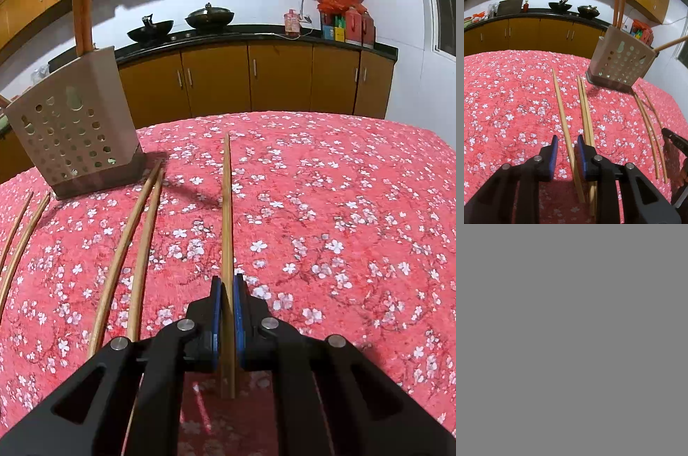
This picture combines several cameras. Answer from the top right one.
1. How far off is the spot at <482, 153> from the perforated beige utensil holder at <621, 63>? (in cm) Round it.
29
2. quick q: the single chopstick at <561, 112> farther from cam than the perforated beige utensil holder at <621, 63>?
no
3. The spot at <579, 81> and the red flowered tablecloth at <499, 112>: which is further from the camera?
spot at <579, 81>
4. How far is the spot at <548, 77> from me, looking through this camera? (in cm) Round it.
21
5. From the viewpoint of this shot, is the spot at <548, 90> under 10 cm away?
no
